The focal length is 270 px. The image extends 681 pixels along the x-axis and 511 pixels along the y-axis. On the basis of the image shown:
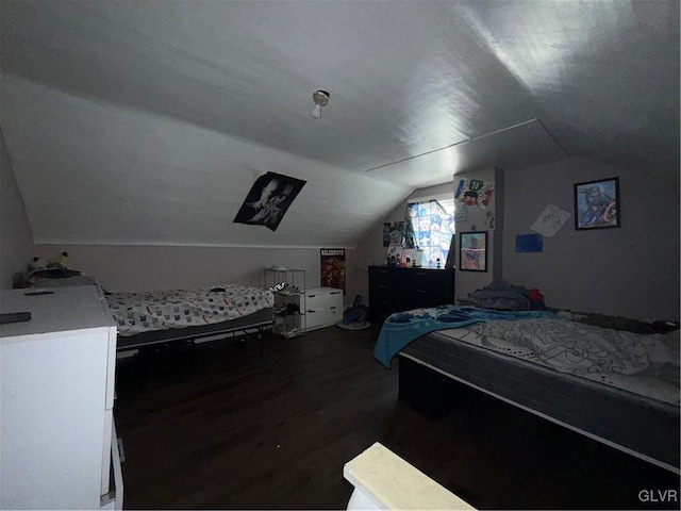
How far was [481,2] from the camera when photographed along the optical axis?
1.05 m

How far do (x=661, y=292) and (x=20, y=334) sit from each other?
4.13 metres

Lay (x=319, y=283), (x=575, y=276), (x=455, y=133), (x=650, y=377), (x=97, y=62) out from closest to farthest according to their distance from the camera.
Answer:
1. (x=650, y=377)
2. (x=97, y=62)
3. (x=455, y=133)
4. (x=575, y=276)
5. (x=319, y=283)

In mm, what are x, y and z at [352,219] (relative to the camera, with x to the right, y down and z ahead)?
(211, -615, 4648)

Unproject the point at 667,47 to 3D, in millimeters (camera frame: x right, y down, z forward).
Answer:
(1138, -724, 938)

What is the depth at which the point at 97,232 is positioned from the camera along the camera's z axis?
2930 mm

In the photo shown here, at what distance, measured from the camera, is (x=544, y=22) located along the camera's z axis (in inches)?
41.1

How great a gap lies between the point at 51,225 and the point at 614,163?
553cm

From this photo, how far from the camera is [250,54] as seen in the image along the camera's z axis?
1.44m

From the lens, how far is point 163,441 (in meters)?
1.77

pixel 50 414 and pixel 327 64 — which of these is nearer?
pixel 50 414

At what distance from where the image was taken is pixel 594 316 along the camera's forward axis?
231 centimetres

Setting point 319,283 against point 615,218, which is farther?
point 319,283

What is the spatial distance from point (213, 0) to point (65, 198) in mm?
2503

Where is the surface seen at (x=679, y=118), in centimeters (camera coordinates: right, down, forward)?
(157, -63, 125)

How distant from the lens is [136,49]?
141 centimetres

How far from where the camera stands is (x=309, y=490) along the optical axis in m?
1.41

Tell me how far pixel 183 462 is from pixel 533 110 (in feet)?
10.7

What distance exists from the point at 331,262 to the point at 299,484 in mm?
3912

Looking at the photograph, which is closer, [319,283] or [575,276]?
[575,276]

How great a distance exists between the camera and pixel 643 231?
8.29ft

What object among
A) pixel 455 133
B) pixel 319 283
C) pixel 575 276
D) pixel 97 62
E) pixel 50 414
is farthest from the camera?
pixel 319 283

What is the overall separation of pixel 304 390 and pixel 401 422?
892 millimetres
